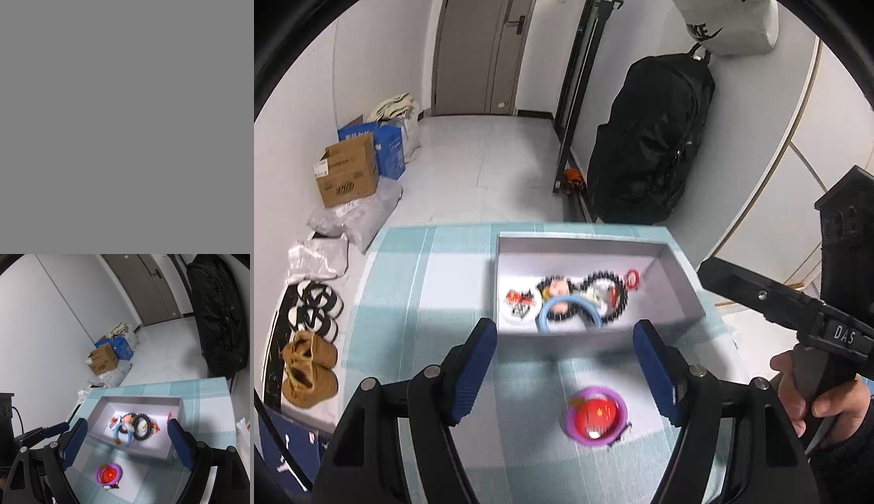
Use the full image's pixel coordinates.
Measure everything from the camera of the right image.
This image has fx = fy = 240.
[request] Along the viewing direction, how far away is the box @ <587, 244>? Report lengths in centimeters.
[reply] Its depth is about 24 centimeters.
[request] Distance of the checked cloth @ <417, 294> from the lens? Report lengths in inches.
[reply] The camera is 8 inches from the checked cloth @ <417, 294>.
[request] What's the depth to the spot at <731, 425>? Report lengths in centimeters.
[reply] The depth is 17 centimeters.
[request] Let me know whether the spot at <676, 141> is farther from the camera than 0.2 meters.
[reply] Yes.
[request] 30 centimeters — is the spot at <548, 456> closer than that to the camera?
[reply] Yes.
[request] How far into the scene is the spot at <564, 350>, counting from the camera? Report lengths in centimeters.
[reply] Looks like 18 centimeters.
